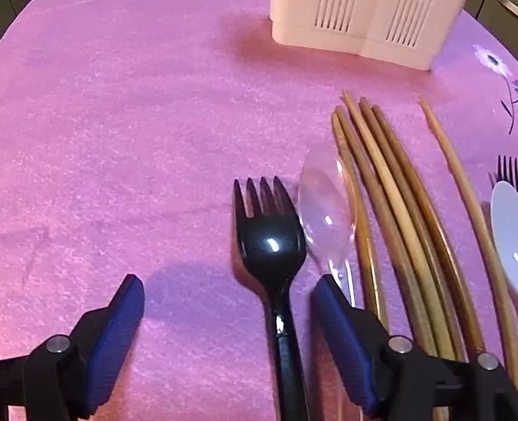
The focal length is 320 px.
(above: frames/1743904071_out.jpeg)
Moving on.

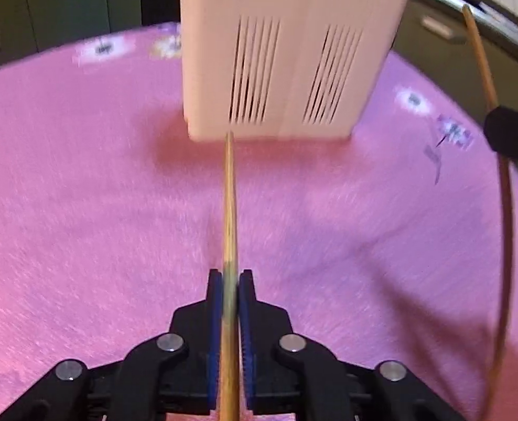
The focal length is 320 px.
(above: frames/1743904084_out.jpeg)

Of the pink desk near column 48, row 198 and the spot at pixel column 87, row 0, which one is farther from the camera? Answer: The spot at pixel column 87, row 0.
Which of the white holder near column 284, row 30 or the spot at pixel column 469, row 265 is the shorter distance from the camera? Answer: The white holder near column 284, row 30.
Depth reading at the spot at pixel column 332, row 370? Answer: 7.2 centimeters.
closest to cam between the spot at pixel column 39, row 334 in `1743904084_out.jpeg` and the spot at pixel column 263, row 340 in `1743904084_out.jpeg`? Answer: The spot at pixel column 263, row 340 in `1743904084_out.jpeg`.
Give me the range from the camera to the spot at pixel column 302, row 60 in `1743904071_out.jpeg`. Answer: 20.4 centimeters.
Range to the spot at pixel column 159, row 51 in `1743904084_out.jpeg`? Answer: 30.9 centimeters.
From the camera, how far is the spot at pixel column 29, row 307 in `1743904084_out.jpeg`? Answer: 13.8 centimeters.
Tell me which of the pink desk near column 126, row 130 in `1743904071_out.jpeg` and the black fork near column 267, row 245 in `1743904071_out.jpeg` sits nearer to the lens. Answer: The black fork.
